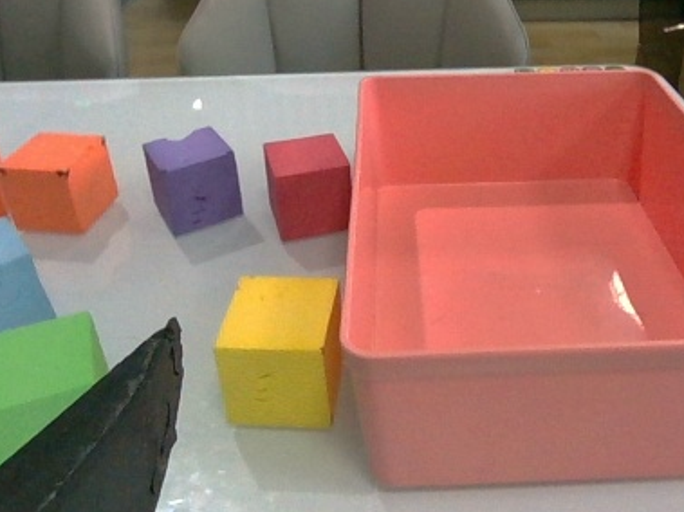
the pink bin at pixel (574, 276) distance (gripper tips) - 44.7 cm
remaining stroke from the jaw tips to the yellow cube - 20.7 cm
the yellow cube left or right of hand - Left
